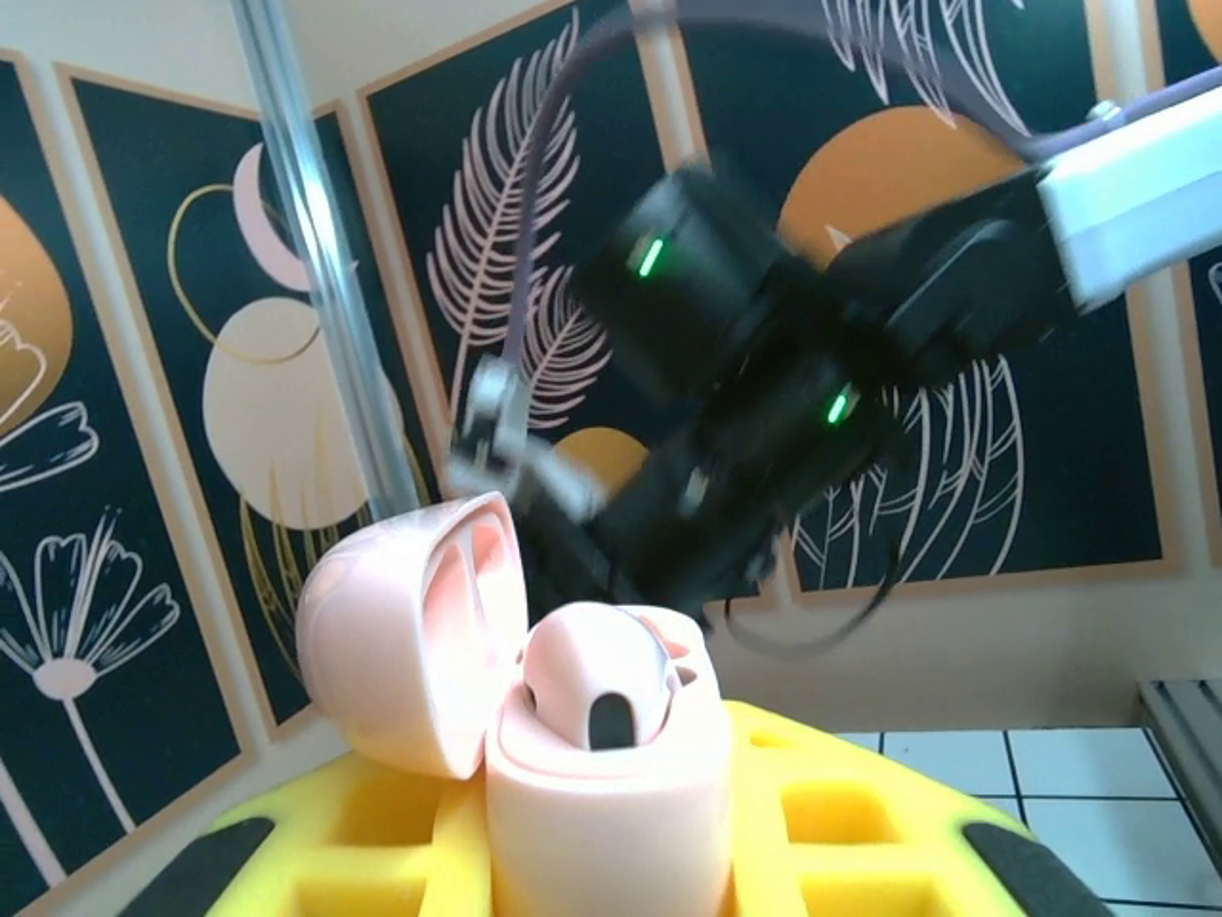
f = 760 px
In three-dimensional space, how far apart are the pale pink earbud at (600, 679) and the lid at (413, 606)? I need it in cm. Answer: Around 1.7 cm
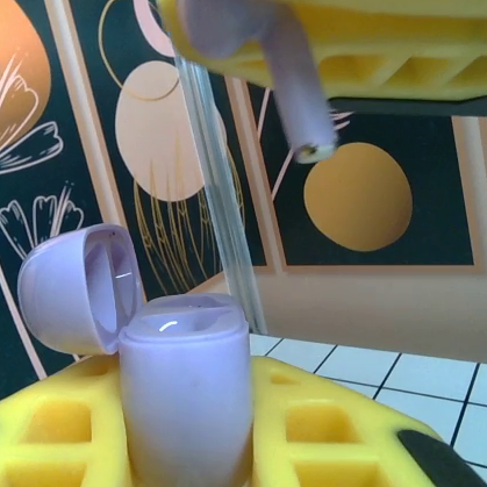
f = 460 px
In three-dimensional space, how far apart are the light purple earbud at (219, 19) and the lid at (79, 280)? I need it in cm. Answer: Around 4.3 cm
